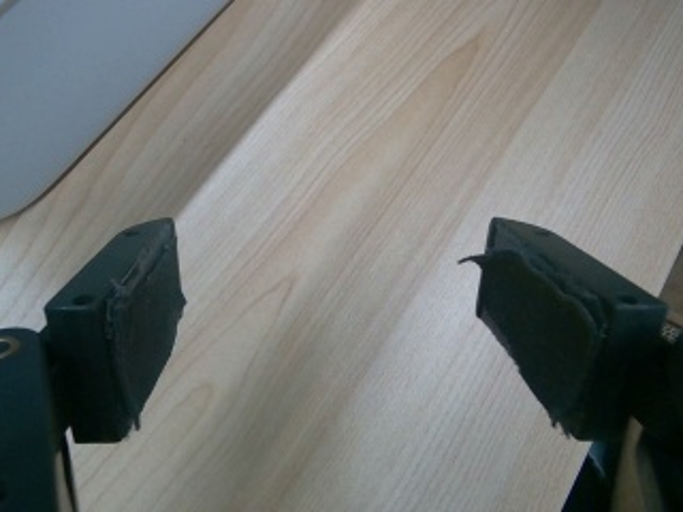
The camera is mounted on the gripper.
### depth of the point at 214,240
[centimetres] Roughly is fine.
Approximately 17 centimeters

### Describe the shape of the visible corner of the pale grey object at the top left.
Rounded

### Tell me how far into the scene the spot at 7,105 sits, measured from the camera. [centimetres] Roughly is fine.
Approximately 12 centimeters

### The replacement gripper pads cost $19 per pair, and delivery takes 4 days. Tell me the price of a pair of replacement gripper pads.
$19 per pair

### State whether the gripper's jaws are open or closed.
The gripper's jaws are open.

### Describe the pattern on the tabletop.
Light wood grain

### how far between the point at 299,56 and the spot at 7,105
[centimetres] Roughly is fine.
Approximately 12 centimeters

